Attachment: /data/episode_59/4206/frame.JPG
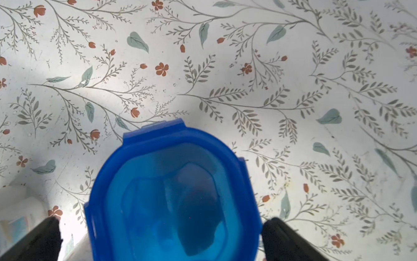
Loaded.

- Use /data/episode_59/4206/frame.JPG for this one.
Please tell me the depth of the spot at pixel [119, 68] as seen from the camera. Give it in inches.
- 9.4 in.
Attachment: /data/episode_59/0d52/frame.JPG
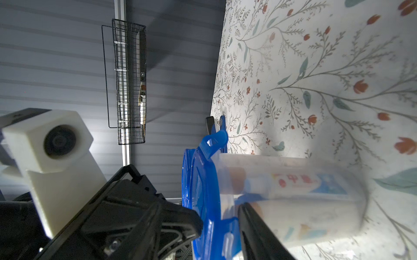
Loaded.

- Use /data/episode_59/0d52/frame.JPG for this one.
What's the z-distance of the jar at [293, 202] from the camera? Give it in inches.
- 4.5 in.
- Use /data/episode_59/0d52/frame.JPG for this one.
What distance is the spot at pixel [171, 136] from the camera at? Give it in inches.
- 28.6 in.
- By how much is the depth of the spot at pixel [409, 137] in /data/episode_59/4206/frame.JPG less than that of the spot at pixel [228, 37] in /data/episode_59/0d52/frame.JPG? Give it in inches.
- 6.1 in.
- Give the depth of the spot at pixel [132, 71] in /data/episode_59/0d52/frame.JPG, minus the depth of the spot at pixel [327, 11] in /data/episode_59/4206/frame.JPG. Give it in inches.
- 10.7 in.
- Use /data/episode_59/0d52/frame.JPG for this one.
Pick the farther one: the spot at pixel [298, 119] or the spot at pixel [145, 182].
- The spot at pixel [298, 119].
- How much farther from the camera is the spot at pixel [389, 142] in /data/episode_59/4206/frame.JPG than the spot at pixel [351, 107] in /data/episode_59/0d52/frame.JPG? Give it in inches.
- 6.8 in.
